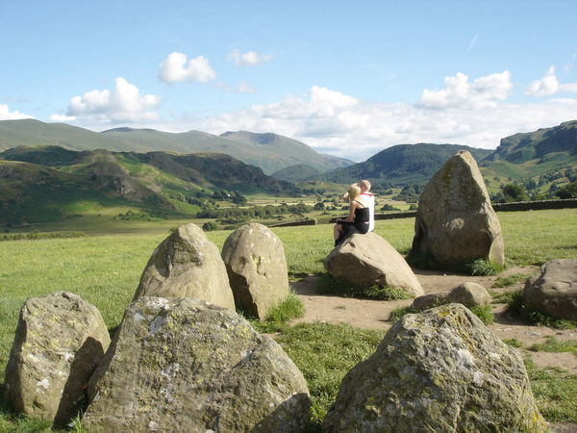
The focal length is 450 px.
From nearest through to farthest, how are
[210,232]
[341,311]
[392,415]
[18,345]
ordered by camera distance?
1. [392,415]
2. [18,345]
3. [341,311]
4. [210,232]

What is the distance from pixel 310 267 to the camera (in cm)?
1836

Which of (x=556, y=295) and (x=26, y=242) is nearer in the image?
(x=556, y=295)

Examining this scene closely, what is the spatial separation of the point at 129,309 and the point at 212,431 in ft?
6.92

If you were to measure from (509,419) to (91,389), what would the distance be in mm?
5260

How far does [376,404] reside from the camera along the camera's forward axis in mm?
4902

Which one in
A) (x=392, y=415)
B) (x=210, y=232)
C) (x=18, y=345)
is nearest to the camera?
(x=392, y=415)

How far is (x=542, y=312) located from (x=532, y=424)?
7042 millimetres

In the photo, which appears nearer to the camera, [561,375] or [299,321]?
[561,375]

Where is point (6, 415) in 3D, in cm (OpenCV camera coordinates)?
(-414, 291, 657)

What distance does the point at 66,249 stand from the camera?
29141mm

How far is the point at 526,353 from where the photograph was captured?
8.99 metres

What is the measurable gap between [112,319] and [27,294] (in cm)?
632

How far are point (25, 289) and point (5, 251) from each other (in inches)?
572

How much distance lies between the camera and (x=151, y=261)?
393 inches

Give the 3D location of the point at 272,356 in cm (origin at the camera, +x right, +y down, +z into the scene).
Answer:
(-21, 182, 582)

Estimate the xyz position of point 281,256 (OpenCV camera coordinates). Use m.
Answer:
(-0.20, 1.11, 12.45)

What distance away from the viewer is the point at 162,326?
625 cm

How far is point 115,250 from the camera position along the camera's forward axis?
92.2 feet

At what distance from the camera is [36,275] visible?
20094 mm

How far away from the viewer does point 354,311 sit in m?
12.7

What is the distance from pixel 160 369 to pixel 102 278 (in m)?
13.7

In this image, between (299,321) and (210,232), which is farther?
(210,232)
